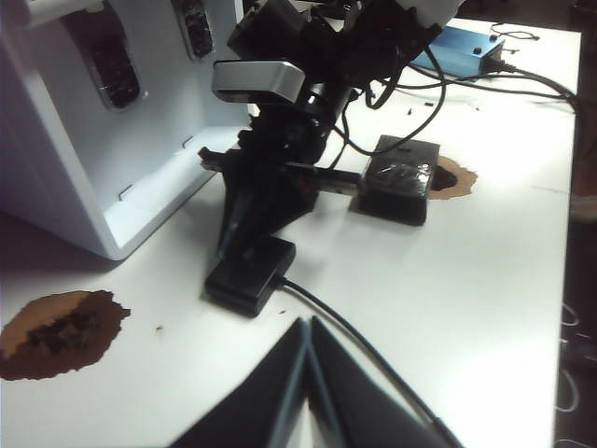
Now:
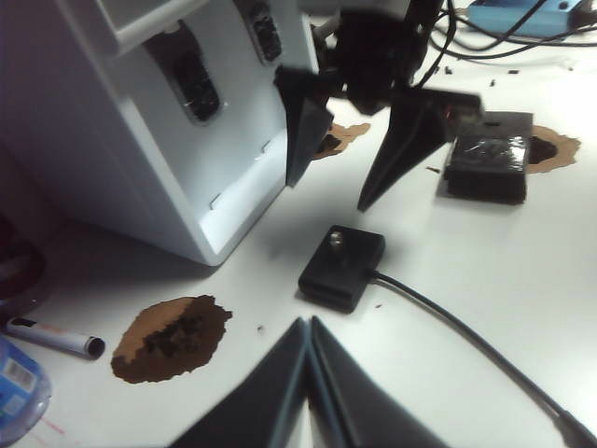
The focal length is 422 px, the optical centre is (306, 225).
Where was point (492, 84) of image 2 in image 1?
[409, 113]
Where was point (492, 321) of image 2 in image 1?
[384, 332]
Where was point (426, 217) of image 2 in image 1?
[337, 230]
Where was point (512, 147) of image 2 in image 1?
[418, 173]
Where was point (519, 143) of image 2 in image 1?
[424, 170]
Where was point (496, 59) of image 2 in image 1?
[415, 90]
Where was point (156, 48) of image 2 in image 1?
[75, 26]
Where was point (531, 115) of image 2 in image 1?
[438, 146]
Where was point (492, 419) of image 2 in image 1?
hidden
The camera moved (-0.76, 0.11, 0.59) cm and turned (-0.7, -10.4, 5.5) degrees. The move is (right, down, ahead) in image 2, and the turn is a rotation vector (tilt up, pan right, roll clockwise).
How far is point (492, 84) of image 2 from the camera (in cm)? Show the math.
In image 1: (409, 113)
Lens distortion: small
With the camera's turn undone = (409, 113) rotated by (0.7, 10.4, -5.5) degrees = (483, 87)
Disparity in x = 483 − 492 = -9 px, too small to triangulate
Depth ≈ 52.9 cm
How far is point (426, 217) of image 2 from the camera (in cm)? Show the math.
In image 1: (337, 230)
Lens distortion: small
With the camera's turn undone = (337, 230) rotated by (0.7, 10.4, -5.5) degrees = (416, 218)
Disparity in x = 416 − 426 = -10 px
Pixels from centre = 416 − 306 = 110 px
Depth = (focal length × move right − pixels from centre × move ahead) / disparity = (422 × (-0.76) − 110 × 0.59) / (-10) = (-320.72 − 64.9) / (-10) = -385.62 / (-10) = 38.6 cm
